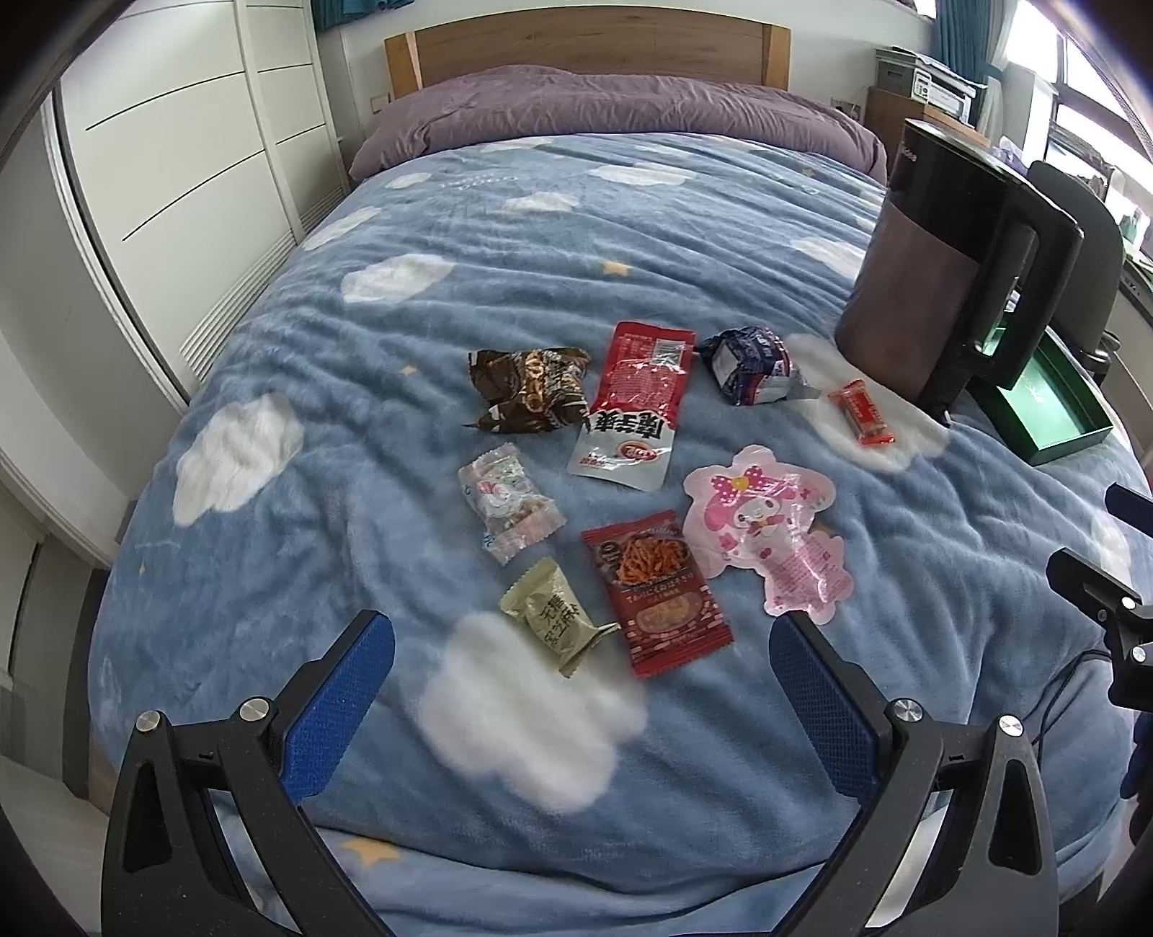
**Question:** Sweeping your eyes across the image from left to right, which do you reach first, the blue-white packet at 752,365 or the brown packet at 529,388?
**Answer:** The brown packet

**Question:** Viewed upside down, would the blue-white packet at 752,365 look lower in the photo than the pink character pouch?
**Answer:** Yes

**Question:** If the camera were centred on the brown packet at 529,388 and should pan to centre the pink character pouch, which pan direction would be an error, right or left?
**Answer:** Left

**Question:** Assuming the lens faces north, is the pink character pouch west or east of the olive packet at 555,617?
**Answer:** East

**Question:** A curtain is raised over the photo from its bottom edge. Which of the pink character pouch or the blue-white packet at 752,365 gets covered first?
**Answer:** The pink character pouch

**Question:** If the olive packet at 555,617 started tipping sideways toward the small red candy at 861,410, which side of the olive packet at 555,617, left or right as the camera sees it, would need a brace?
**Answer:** Right

